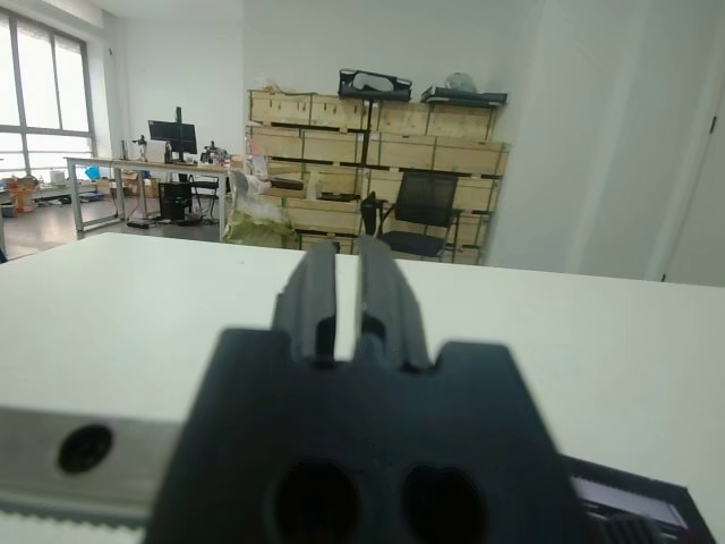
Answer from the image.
Based on this photo, what's the distance between the point at column 120, row 289 and the office chair located at column 412, row 215? In centimeters, please. Format: JSON
=> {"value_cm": 223}
does the office chair located at column 412, row 215 sit closer to the lens than the lid located at column 634, row 509 does
Format: JSON
=> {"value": false}
Checking: how far is the lid located at column 634, row 509 from the point at column 144, row 155? In centimeters, please. Format: JSON
=> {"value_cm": 358}
For this image, determine the depth of the point at column 593, row 37. In centimeters, please. Format: JSON
=> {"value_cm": 192}
closer one? the point at column 283, row 71 / the point at column 621, row 184
Format: JSON
=> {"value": "point at column 621, row 184"}
Checking: how far is the point at column 120, row 289 from my camera right now? In centimeters, please. Format: JSON
=> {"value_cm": 42}
From the point at column 283, row 71, how far is the point at column 48, row 121? In centimeters, please. Format: JSON
=> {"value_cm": 313}
Is it the case that the point at column 393, row 99 is closer to the camera than the point at column 144, row 155? Format: JSON
=> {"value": true}
